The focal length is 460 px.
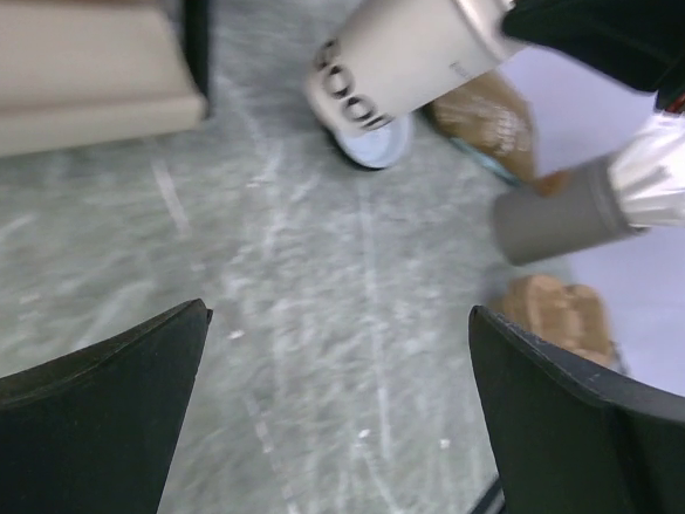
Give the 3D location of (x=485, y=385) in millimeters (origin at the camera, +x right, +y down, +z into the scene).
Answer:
(40, 36, 128)

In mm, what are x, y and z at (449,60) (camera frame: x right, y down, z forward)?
(58, -107, 247)

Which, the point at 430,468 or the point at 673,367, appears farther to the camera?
the point at 673,367

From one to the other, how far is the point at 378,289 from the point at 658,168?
31.2 centimetres

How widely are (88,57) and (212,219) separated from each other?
128mm

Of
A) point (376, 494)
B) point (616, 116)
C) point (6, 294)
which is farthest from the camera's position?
point (616, 116)

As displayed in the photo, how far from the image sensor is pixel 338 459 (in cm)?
36.4

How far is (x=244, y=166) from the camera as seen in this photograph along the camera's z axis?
1.228 feet

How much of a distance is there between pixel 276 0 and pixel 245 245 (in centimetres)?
25.7

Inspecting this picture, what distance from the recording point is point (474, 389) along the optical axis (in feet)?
1.631

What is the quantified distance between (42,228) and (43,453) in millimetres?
241

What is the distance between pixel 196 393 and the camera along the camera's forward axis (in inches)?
12.02

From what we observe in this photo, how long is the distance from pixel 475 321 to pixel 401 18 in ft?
0.590

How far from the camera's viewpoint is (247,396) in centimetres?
32.8

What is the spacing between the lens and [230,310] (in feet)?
1.103

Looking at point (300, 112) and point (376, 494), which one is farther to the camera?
point (300, 112)

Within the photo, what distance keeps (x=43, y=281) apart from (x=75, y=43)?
147 millimetres

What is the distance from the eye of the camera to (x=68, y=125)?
0.894 feet

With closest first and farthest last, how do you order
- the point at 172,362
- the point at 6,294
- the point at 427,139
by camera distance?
1. the point at 172,362
2. the point at 6,294
3. the point at 427,139

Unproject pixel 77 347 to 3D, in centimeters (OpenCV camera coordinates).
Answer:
(-15.5, 5.3, 26.9)

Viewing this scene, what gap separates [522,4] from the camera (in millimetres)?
213

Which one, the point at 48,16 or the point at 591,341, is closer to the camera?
the point at 48,16

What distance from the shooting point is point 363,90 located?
0.277 meters
